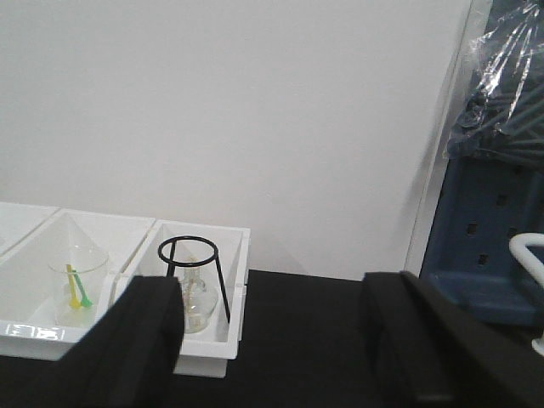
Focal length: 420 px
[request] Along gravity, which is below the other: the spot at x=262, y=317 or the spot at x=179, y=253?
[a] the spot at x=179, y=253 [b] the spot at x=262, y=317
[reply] b
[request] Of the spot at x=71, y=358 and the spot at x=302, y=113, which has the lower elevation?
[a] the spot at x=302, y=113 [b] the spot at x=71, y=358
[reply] a
